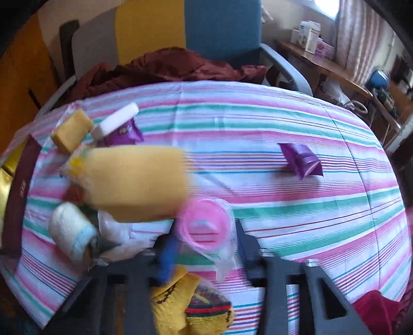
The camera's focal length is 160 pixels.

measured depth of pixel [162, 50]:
0.363 m
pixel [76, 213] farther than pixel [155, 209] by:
0.027 m
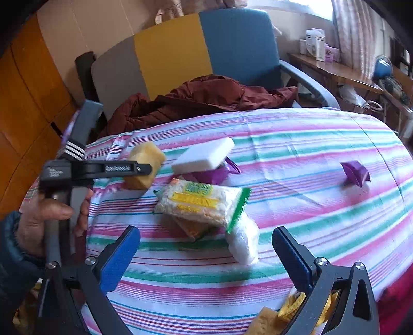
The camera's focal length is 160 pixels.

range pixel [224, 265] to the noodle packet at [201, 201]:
0.083 m
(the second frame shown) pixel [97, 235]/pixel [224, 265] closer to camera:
pixel [224, 265]
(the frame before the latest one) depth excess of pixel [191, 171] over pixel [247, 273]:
0.122 m
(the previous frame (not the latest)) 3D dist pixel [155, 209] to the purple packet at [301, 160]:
0.162 m
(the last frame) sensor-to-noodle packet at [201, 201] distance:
0.177 m
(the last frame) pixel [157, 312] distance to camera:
0.139 m
